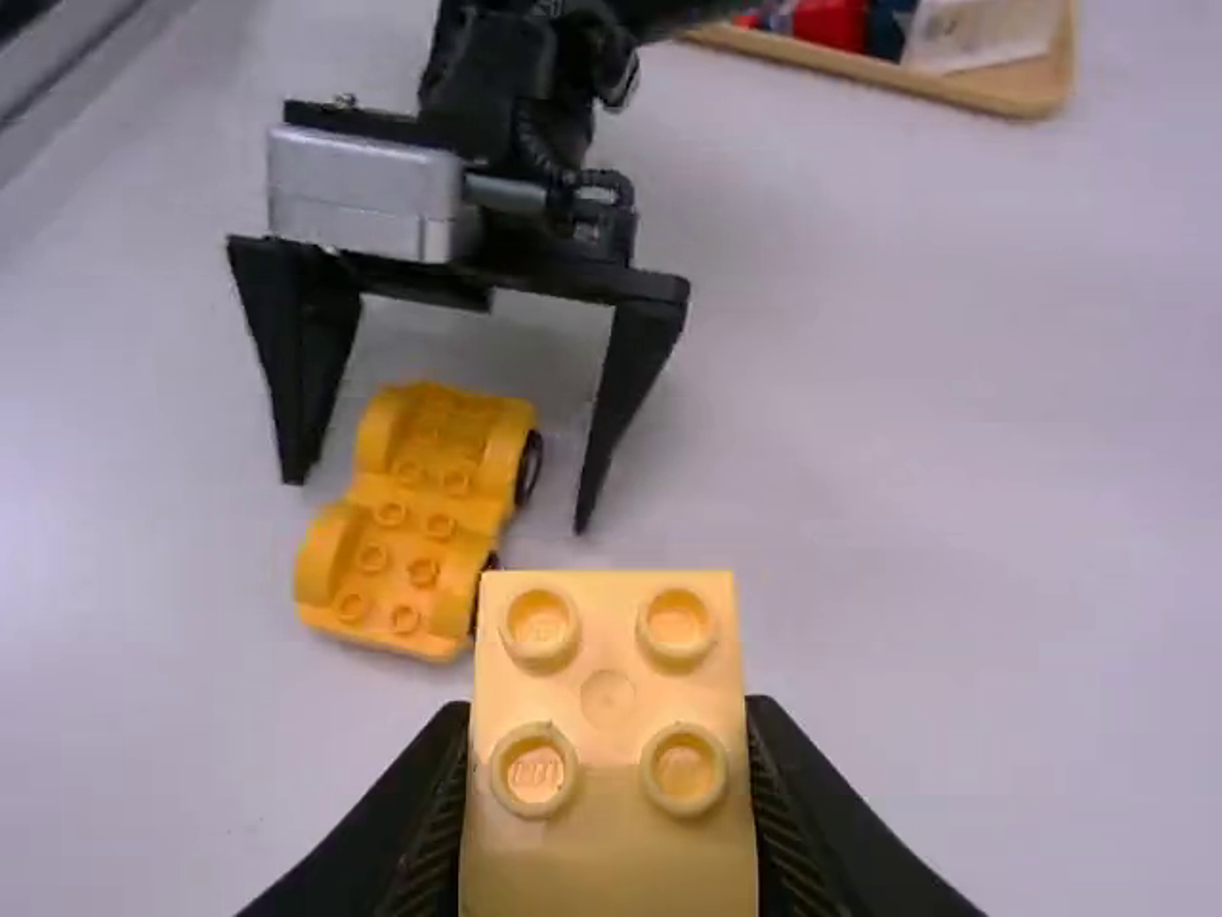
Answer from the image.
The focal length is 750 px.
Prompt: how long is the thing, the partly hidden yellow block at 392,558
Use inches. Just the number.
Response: 3.5

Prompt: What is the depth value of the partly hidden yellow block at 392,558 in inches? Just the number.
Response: 9.2

